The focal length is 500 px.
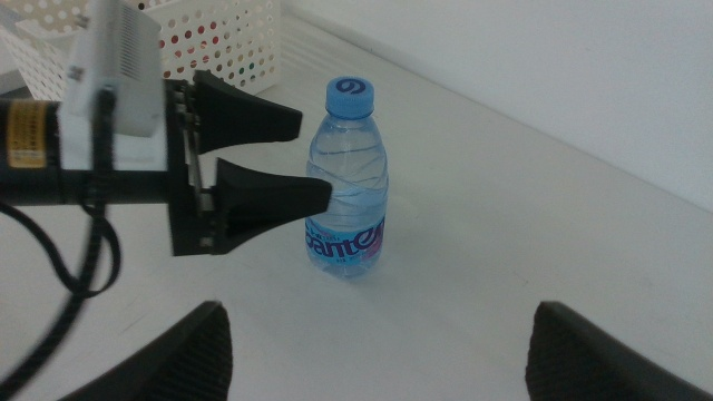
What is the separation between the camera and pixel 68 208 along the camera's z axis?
0.46 m

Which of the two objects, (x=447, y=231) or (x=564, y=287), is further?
(x=447, y=231)

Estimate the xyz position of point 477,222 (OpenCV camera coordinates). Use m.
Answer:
(0.119, 0.018, 0.469)

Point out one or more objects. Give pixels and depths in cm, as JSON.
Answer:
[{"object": "white perforated dustbin", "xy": [223, 45], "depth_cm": 54.6}, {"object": "bottle", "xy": [348, 183], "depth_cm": 34.2}]

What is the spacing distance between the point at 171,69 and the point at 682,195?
0.53 m

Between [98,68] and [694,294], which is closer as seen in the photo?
[98,68]

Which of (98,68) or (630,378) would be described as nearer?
(630,378)

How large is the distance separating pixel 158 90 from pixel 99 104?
2.9cm

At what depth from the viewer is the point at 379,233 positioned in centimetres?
38.8

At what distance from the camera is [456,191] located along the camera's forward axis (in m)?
0.50

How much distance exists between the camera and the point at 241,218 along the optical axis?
0.891 ft

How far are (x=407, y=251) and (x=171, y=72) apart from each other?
295 mm

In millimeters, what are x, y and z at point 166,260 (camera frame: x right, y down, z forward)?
(-152, 47, 420)

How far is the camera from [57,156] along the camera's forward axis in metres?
0.23

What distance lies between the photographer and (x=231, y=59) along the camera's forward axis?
56.6 cm

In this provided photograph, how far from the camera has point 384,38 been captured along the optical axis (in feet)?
2.25

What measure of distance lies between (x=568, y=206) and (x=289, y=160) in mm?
282

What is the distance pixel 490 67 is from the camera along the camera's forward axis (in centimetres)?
59.0
